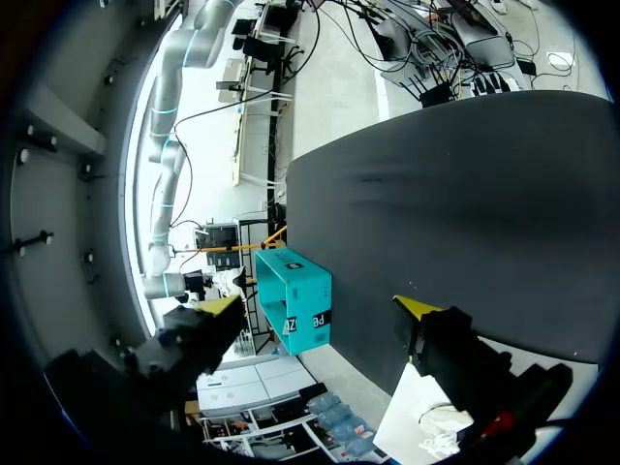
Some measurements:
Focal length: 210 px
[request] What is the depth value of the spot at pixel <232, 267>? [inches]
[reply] approx. 111.9 in
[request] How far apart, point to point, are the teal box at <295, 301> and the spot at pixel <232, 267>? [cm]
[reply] approx. 258.0 cm
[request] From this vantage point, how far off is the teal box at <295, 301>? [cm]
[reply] approx. 58.0 cm
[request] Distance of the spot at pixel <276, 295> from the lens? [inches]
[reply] approx. 38.5 in
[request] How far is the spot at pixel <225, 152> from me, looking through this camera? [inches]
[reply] approx. 114.7 in
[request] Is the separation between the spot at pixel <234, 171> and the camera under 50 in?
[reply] no
